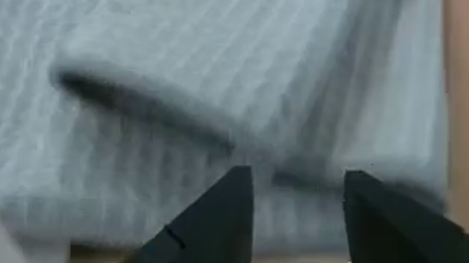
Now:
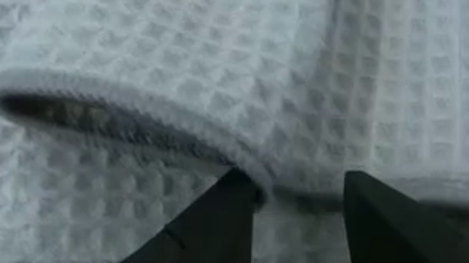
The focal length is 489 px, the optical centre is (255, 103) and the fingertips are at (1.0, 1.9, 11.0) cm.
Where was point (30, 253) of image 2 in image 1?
[52, 188]
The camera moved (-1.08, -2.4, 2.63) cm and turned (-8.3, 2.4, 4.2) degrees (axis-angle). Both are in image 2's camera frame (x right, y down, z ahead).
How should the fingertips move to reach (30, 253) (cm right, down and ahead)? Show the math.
In image 1: (52, 188)
Lens distortion: small
With the camera's turn undone = (52, 188) rotated by (8.3, -2.4, -4.2) degrees = (35, 133)
Shift in y = 133 - 253 = -120 px
Pixels from centre = 133 - 103 = 30 px
Depth = (focal length × move down - pixels from centre × move ahead) / shift = (489 × (-2.4) - 30 × 2.63) / (-120) = (-1173.6 - 78.9) / (-120) = -1252.5 / (-120) = 10.4 cm
Right of the camera = (x - centre x) × depth / focal length = (30 - 255) × 10.4 / 489 = -4.8 cm
Down from the camera = (y - centre y) × depth / focal length = (253 - 103) × 10.4 / 489 = 3.2 cm
Offset = (right, down, depth) - fingertips = (-4.8, 3.2, 10.4) - (1.0, 1.9, 11.0) = (-5.8, 1.3, -0.6) cm
Would the fingertips close on that exact spot? no
